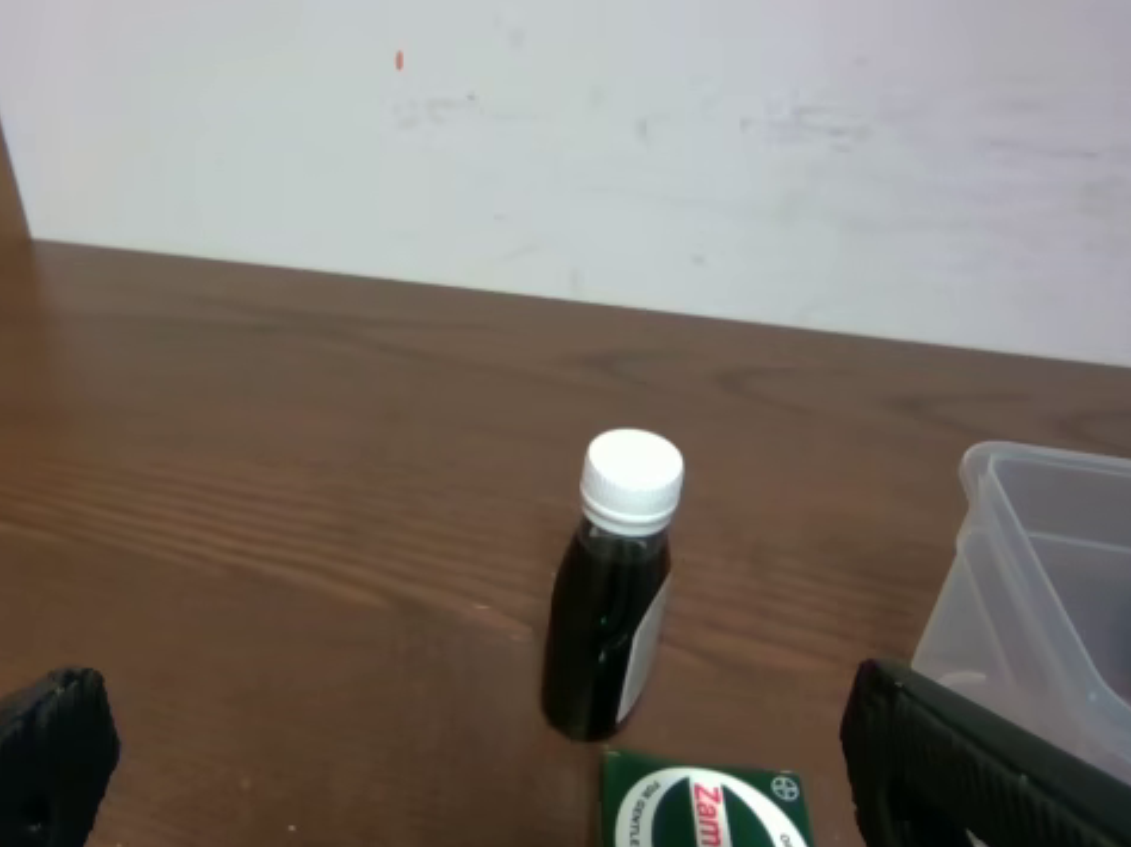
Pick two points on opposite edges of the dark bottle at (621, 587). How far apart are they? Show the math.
Actual size ~ 3.4 cm
Endpoints: (559, 574), (664, 596)
Size in the image = sqrt((664 - 559)**2 + (596 - 574)**2) = 107 px
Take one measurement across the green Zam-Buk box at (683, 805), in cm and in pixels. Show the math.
Actual size ~ 6.1 cm
Endpoints: (602, 805), (802, 805)
Size in the image = 802 - 602 = 200 px
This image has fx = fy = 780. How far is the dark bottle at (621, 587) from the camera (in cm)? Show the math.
Distance from the camera = focal length * actual size / size in the image = 780 * 3.4 / 107 = 24.8 cm
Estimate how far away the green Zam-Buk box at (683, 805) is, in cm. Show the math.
Distance from the camera = focal length * actual size / size in the image = 780 * 6.1 / 200 = 23.8 cm
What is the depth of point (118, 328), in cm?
55.6
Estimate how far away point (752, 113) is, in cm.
51.4
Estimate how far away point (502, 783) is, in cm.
26.5
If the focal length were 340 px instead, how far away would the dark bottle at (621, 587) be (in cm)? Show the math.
Distance from the camera = focal length * actual size / size in the image = 340 * 3.4 / 107 = 10.8 cm
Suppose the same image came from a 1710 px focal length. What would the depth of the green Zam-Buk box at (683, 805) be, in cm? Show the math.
Distance from the camera = focal length * actual size / size in the image = 1710 * 6.1 / 200 = 52.2 cm
